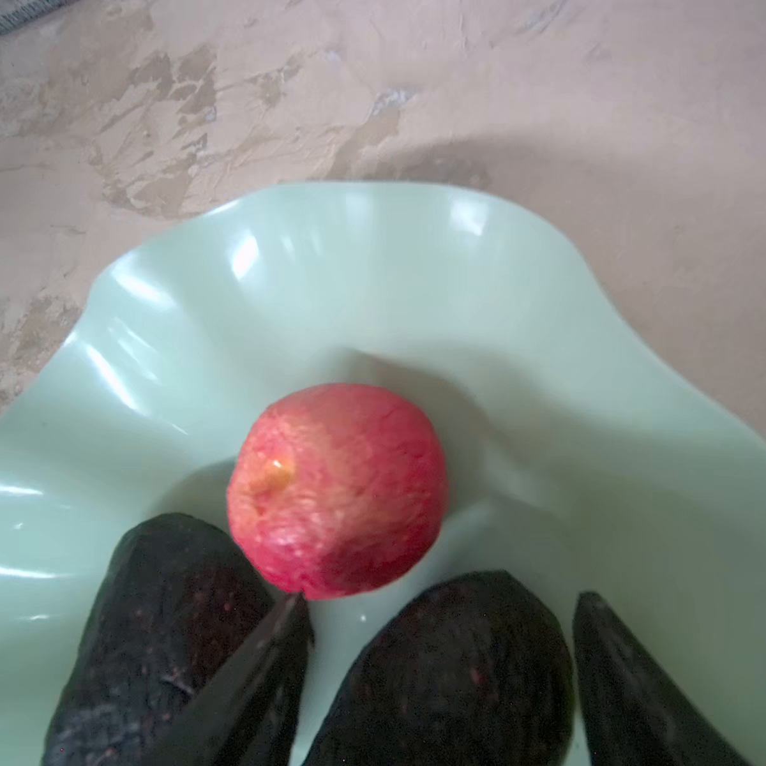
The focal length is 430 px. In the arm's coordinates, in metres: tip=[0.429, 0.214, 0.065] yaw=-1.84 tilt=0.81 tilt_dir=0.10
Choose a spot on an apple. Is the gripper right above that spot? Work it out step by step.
Apple: pixel (339, 480)
Where the gripper would land: (446, 616)
Gap right in the picture ≈ -0.024 m
Gap up in the picture ≈ 0.029 m
Picture right, in the arm's axes = (cos(yaw), sin(yaw)) = (cos(-1.84), sin(-1.84)) = (-0.266, -0.964)
Picture up, in the arm's axes = (-sin(yaw), cos(yaw)) = (0.964, -0.266)
Move = gap right × picture right + gap up × picture up = -0.024 × (-0.266, -0.964) + 0.029 × (0.964, -0.266) = (0.034, 0.015) m
Goal = tip + move = (0.429, 0.214) + (0.034, 0.015) = (0.463, 0.229) m
Length of the move = √(0.034² + 0.015²) = 0.037 m
Lined up (within 0.02 m)? 0.037 ≥ 0.02, so no
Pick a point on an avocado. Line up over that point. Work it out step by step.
Avocado: pixel (454, 692)
Where the gripper would land: (446, 616)
Gap right in the picture ≈ 0.003 m
Gap up in the picture ≈ -0.013 m
Picture right, in the arm's axes = (cos(yaw), sin(yaw)) = (cos(-1.84), sin(-1.84)) = (-0.266, -0.964)
Picture up, in the arm's axes = (-sin(yaw), cos(yaw)) = (0.964, -0.266)
Move = gap right × picture right + gap up × picture up = 0.003 × (-0.266, -0.964) + (-0.013) × (0.964, -0.266) = (-0.013, 0.001) m
Goal = tip + move = (0.429, 0.214) + (-0.013, 0.001) = (0.416, 0.215) m
Length of the move = √((-0.013)² + 0.001²) = 0.013 m
Already lined up (within 0.02 m)? 0.013 < 0.02, so yes
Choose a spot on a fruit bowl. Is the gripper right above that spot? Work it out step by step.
Fruit bowl: pixel (412, 288)
Where the gripper would land: (446, 616)
Gap right in the picture ≈ -0.008 m
Gap up in the picture ≈ 0.078 m
Picture right, in the arm's axes = (cos(yaw), sin(yaw)) = (cos(-1.84), sin(-1.84)) = (-0.266, -0.964)
Picture up, in the arm's axes = (-sin(yaw), cos(yaw)) = (0.964, -0.266)
Move = gap right × picture right + gap up × picture up = -0.008 × (-0.266, -0.964) + 0.078 × (0.964, -0.266) = (0.077, -0.013) m
Goal = tip + move = (0.429, 0.214) + (0.077, -0.013) = (0.506, 0.201) m
Length of the move = √(0.077² + (-0.013)²) = 0.078 m
Lined up (within 0.02 m)? 0.078 ≥ 0.02, so no
